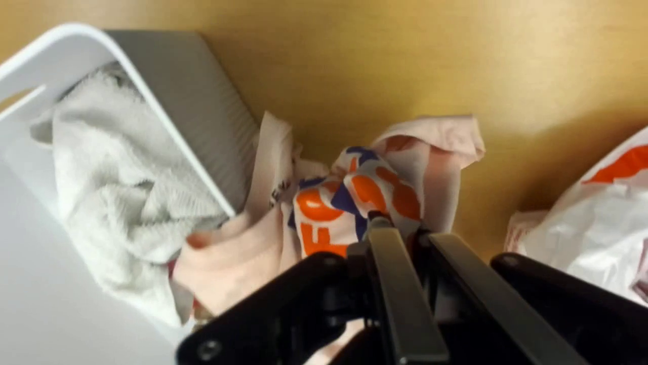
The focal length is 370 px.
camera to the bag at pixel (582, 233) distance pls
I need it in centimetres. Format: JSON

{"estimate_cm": 29.9}

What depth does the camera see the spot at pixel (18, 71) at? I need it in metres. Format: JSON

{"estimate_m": 0.223}

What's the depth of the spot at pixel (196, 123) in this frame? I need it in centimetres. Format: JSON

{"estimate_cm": 24.9}

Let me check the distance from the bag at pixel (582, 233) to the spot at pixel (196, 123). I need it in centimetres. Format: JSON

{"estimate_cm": 30.7}

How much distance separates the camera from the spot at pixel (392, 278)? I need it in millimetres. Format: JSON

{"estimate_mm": 104}

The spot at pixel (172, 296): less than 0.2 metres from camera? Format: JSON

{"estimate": false}

